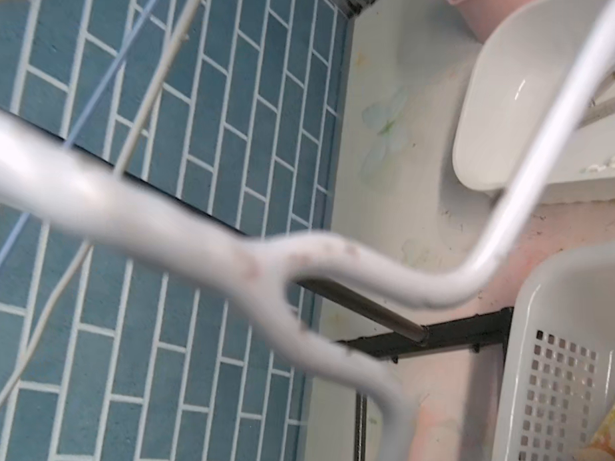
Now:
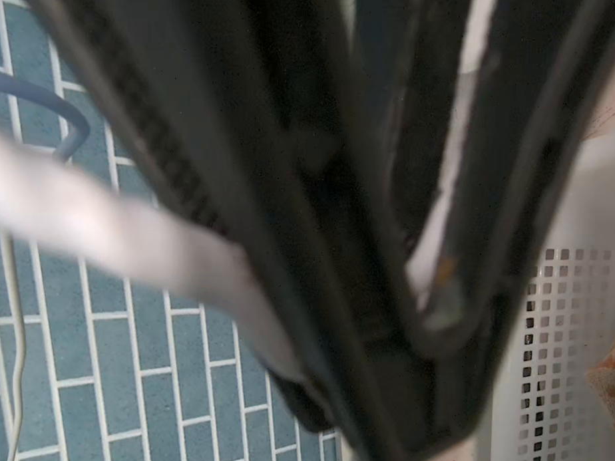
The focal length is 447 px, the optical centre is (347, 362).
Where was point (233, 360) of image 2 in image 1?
[206, 408]
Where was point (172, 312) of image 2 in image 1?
[158, 343]
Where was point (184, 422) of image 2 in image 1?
[140, 460]
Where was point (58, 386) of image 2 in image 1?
[19, 385]
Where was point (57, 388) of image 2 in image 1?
[17, 387]
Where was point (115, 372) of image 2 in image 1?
[83, 387]
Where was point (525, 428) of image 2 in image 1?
out of view
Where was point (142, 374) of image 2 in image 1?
[110, 397]
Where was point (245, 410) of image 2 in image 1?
out of view
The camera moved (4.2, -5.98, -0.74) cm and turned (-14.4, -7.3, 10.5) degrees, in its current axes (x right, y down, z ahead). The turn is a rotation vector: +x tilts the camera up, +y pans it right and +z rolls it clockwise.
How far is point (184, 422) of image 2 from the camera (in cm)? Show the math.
Same point in image 1: (140, 460)
Lens distortion: small, but non-square pixels can throw off triangulation
Estimated depth ≈ 52.4 cm
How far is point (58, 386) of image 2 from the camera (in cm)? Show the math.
Same point in image 1: (19, 385)
Lens distortion: small
Corrected for the turn = (19, 385) rotated by (14.4, 7.3, -10.5) degrees = (98, 325)
Shift in y = 325 - 386 = -61 px
Pixels from centre = 325 - 362 = -37 px
Depth = (focal length * move down - pixels from centre * move ahead) / shift = (447 * (-5.98) - (-37) * (-0.74)) / (-61) = (-2673.06 - 27.38) / (-61) = -2700.44 / (-61) = 44.3 cm
